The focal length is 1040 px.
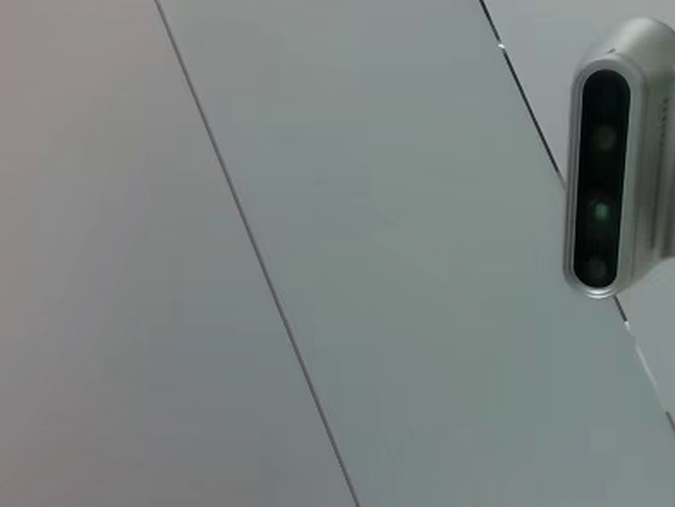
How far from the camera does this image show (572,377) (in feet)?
2.51

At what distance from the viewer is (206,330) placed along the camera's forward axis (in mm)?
539

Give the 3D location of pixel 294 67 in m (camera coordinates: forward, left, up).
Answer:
(0.668, 0.027, 0.117)

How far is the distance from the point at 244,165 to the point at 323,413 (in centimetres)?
14.9

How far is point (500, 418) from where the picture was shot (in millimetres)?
683

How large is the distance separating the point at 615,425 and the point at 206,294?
37.7 cm

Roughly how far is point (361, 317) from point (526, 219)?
0.23 meters

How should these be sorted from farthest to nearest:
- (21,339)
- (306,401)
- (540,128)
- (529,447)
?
(540,128) > (529,447) > (306,401) > (21,339)

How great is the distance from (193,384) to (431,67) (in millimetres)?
359

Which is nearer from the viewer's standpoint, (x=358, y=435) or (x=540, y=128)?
(x=358, y=435)

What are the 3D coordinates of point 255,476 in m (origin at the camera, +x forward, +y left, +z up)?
(0.525, 0.042, -0.113)

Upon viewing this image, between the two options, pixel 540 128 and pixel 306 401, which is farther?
pixel 540 128

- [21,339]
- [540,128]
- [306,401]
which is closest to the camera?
[21,339]

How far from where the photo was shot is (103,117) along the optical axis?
54.6 cm

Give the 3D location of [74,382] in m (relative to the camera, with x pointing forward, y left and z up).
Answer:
(0.476, 0.119, -0.059)

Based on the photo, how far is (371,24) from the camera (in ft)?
2.44

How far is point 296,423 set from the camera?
0.56 m

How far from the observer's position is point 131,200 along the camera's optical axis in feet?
1.76

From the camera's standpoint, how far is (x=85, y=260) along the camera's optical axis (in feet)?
1.66

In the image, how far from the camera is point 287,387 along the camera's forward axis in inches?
22.15

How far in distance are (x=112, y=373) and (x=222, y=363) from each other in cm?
6.6

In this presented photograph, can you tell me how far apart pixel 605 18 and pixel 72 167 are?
47.5 centimetres

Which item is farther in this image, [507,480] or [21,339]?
[507,480]
